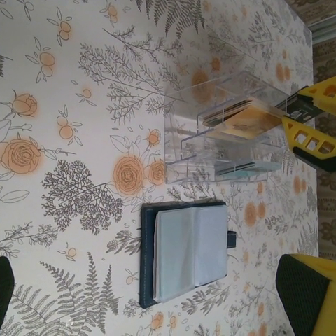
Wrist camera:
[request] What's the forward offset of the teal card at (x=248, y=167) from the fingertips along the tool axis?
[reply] 24 cm
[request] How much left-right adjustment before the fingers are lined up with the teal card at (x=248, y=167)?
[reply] right: 14 cm
